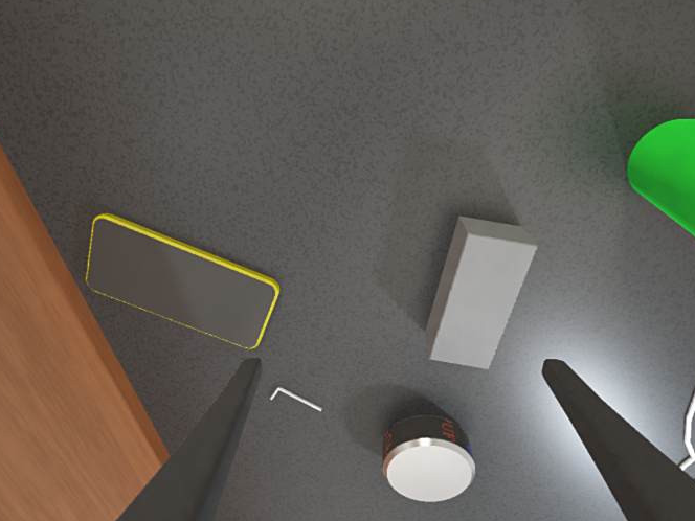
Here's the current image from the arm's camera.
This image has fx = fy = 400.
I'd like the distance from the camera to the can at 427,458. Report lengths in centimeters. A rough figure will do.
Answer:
36 cm
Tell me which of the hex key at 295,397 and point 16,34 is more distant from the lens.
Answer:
The hex key at 295,397
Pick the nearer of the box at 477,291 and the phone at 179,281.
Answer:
The box
